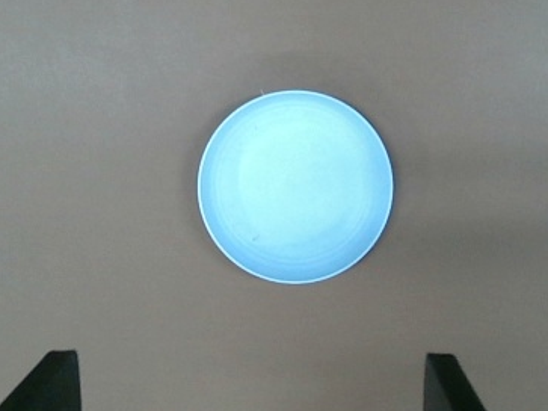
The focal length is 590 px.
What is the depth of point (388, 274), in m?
0.634
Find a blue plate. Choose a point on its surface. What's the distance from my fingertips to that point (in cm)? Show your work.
Where the fingertips would meet: pixel (251, 388), depth ≈ 16.4 cm
Blue plate: pixel (295, 189), depth ≈ 61.7 cm
Forward = object depth − fingertip depth = 61.7 − 16.4 = 45.3 cm
Right of the fingertips ≈ 1.7 cm
Down from the fingertips ≈ -3.8 cm
Distance = √(forward² + right² + down²) = √(45.3² + 1.7² + (-3.8)²) = 45.5 cm
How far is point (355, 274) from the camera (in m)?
0.634
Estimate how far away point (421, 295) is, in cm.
63.7
